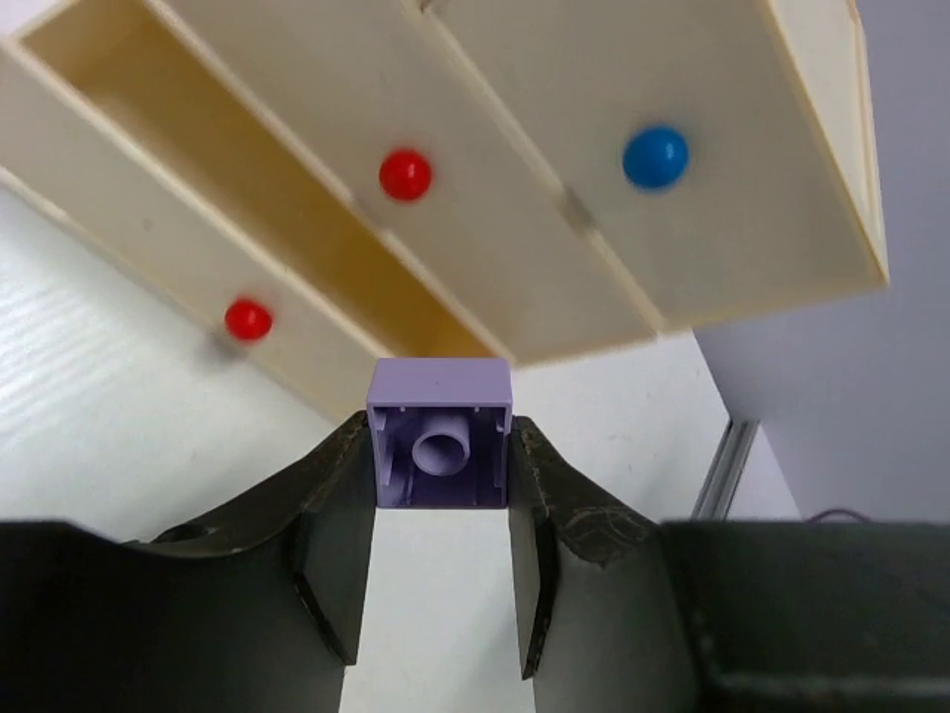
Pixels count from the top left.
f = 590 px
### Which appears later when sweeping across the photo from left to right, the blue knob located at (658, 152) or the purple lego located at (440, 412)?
The blue knob

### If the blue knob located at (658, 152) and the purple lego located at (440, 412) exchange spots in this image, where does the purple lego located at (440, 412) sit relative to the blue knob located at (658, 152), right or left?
Right

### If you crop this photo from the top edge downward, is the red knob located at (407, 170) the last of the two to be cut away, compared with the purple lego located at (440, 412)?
No

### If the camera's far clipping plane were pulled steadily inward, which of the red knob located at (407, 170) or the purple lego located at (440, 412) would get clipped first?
The red knob

